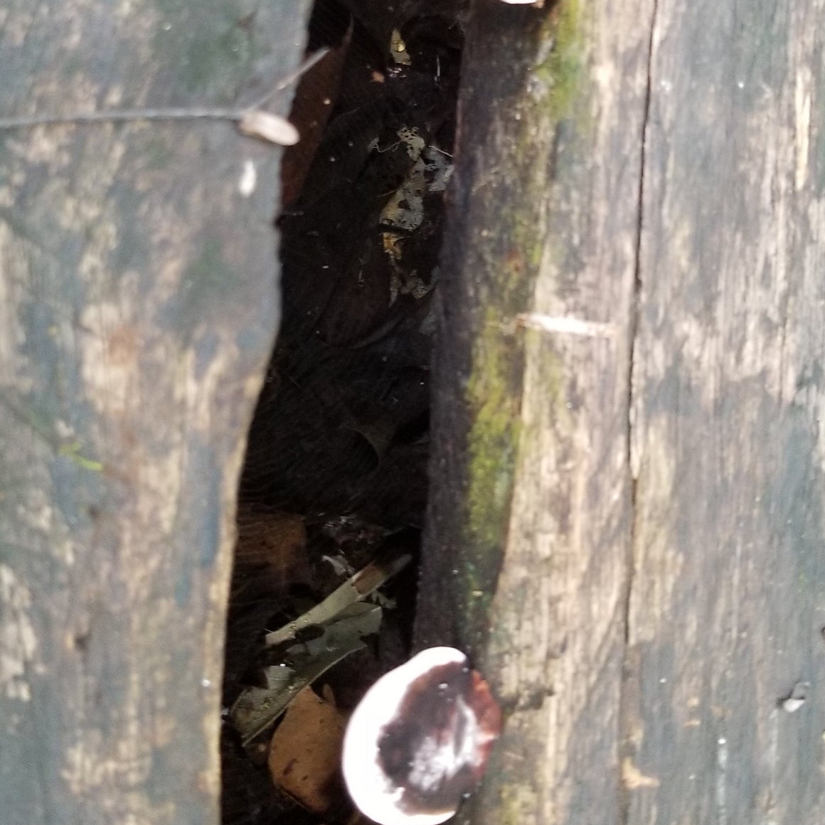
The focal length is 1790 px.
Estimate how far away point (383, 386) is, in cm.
39.3
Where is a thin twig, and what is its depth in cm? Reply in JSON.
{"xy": [77, 119], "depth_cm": 27.0}
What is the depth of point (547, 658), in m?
0.30
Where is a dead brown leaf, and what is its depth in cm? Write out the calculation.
Position in the image: (309, 752)
Endpoints: (309, 808), (310, 689)
Apparent size = sqrt((310 - 309)^2 + (808 - 689)^2) = 119 px
Real size: about 2.5 cm
Depth = focal length * real size / apparent size = 1790 * 2.5 / 119 = 37.6 cm
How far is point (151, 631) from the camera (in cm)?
27.8
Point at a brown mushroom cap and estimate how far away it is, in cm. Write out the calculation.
Position in the image: (421, 740)
Endpoints: (377, 823), (465, 656)
Apparent size = sqrt((465 - 377)^2 + (823 - 656)^2) = 189 px
Real size: about 3.1 cm
Depth = focal length * real size / apparent size = 1790 * 3.1 / 189 = 29.4 cm
